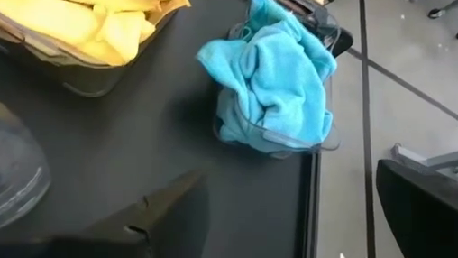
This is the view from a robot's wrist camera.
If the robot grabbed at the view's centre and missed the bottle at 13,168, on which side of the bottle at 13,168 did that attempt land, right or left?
right
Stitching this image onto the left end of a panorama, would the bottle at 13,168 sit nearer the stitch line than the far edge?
no
